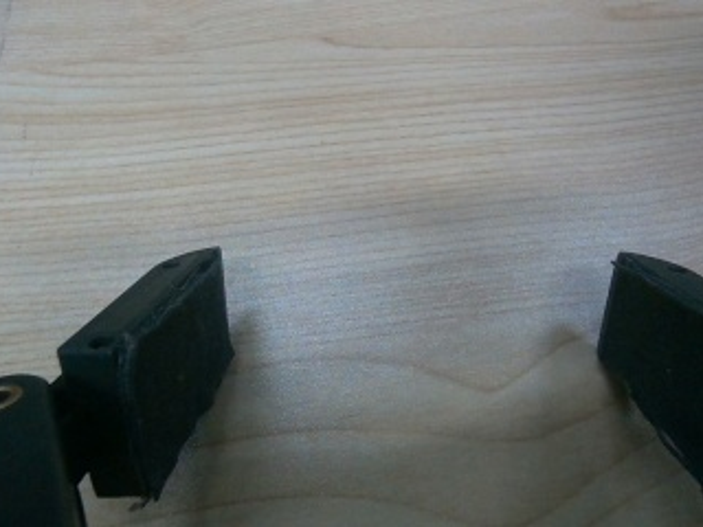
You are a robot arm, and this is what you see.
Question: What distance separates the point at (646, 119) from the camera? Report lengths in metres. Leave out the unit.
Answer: 0.157

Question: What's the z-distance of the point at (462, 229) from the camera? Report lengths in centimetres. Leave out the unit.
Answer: 14.0

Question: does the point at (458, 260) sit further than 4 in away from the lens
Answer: yes

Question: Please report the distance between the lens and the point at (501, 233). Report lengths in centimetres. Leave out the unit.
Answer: 13.9

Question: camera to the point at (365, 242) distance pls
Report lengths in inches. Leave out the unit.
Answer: 5.4

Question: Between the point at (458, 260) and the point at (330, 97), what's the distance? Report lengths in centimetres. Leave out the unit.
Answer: 7.1

